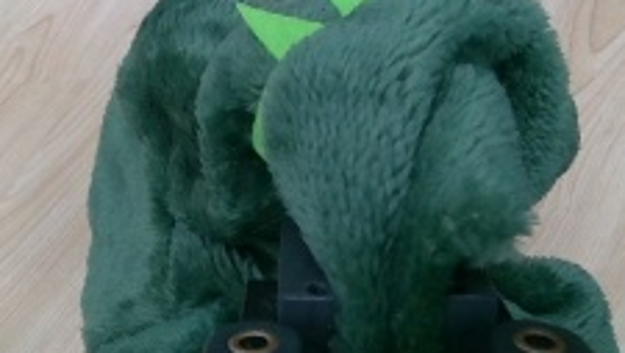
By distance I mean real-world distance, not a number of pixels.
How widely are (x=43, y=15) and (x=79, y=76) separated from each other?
0.162 ft

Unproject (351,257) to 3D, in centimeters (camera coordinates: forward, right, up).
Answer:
(8.3, 0.5, -1.1)

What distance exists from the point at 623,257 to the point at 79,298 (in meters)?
0.256

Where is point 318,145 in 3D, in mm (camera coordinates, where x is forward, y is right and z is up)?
(84, 1, 4)

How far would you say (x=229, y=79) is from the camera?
0.321 ft

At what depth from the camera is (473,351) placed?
0.080 meters

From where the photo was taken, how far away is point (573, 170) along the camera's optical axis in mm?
288

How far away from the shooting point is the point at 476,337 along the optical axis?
0.264 ft

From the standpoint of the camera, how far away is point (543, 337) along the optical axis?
0.075 meters

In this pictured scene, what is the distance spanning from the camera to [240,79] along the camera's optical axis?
9.8 centimetres

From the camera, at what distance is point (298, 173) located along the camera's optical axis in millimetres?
86

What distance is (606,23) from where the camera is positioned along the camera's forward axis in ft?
1.028

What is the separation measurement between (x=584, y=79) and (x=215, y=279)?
0.251 meters

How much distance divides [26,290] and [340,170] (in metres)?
0.263

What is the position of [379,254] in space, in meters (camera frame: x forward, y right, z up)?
(0.083, 0.009, -0.011)

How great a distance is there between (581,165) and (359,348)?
0.791 feet

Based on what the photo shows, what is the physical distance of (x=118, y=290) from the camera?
0.137 metres

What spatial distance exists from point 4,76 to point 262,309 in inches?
12.13
